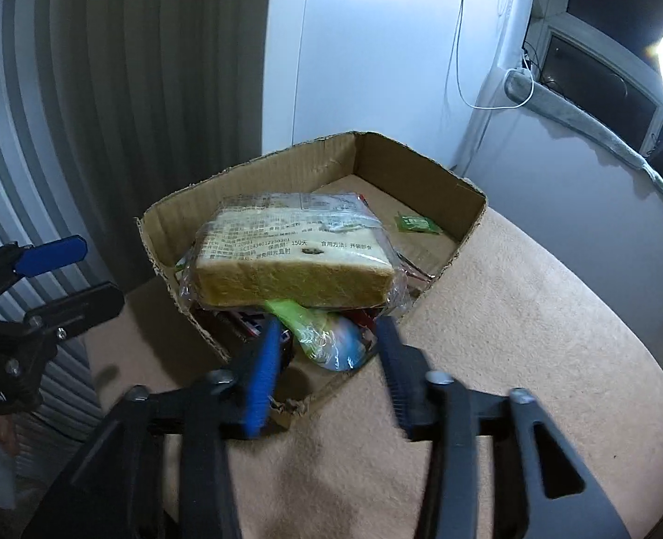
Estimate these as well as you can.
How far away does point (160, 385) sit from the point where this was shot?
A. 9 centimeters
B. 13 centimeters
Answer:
B. 13 centimeters
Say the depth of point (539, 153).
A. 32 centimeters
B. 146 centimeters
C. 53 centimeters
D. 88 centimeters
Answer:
C. 53 centimeters
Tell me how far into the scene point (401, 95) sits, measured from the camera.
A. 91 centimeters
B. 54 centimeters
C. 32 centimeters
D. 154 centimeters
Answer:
C. 32 centimeters
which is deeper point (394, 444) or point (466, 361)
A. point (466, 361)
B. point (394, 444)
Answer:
A. point (466, 361)
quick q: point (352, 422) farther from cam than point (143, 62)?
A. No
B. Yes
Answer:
A. No
